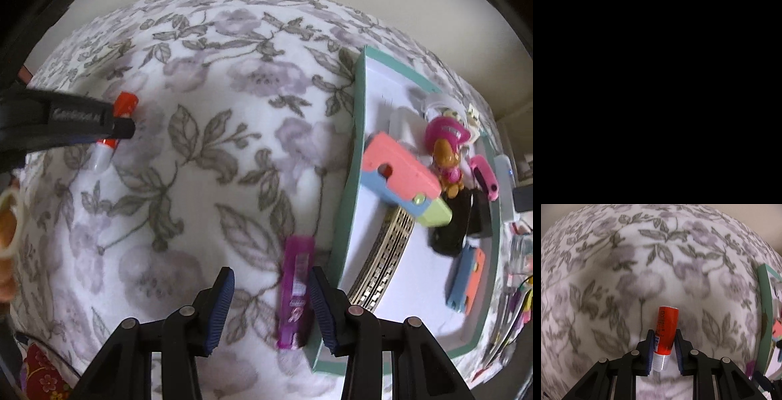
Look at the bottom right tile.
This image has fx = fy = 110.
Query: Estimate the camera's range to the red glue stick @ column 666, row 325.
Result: 0.109 meters
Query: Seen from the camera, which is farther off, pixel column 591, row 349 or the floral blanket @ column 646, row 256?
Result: the floral blanket @ column 646, row 256
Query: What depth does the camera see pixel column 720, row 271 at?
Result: 0.153 meters
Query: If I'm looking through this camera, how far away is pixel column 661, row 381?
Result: 0.114 meters
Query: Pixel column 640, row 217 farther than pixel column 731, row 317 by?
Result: 0.034 meters
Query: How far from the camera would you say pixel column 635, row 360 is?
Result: 0.072 meters
